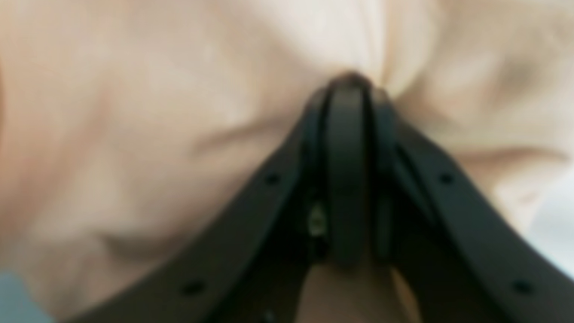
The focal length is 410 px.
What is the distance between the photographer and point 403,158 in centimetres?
8.8

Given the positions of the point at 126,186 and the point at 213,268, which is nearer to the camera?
the point at 213,268

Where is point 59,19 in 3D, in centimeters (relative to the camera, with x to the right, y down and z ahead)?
(-6.4, -4.1, 12.9)

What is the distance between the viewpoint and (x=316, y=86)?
0.113 m

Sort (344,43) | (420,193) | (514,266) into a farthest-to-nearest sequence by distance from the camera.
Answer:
(344,43) > (420,193) > (514,266)

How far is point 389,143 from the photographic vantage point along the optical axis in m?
0.090

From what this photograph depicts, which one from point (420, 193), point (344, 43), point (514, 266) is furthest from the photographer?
point (344, 43)

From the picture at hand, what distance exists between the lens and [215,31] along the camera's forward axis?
0.117 metres

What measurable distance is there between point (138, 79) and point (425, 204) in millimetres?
88

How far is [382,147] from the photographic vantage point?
0.090 metres

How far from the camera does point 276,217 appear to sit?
0.251ft

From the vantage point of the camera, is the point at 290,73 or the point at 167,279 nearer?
the point at 167,279

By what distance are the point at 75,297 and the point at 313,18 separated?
106mm

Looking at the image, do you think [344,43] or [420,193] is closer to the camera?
[420,193]

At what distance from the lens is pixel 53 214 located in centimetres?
13.4

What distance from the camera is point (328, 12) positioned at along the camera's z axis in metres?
0.109

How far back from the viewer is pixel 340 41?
4.32 inches

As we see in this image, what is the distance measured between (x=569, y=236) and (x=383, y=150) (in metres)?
0.061

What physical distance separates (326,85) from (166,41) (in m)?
0.047

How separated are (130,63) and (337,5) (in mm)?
60

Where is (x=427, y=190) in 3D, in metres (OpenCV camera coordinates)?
(0.027, 0.006, 0.077)

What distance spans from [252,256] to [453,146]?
2.49 inches

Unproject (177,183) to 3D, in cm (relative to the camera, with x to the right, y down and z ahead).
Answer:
(-3.0, 0.6, 12.6)
